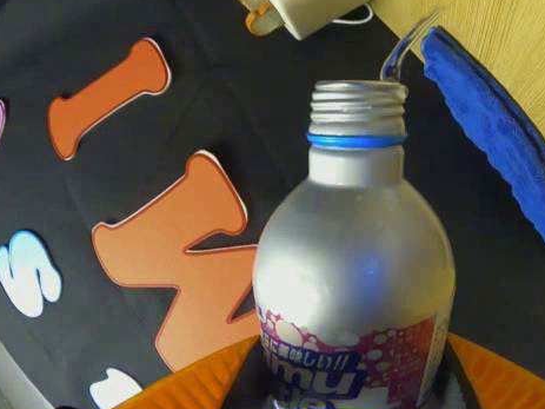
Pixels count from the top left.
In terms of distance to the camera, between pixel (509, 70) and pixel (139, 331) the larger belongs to pixel (139, 331).
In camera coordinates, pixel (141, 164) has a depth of 584 millimeters.
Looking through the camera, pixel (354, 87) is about 90 millimeters away.
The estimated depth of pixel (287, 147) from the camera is 512 millimeters.
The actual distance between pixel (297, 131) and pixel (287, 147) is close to 30 millimeters.
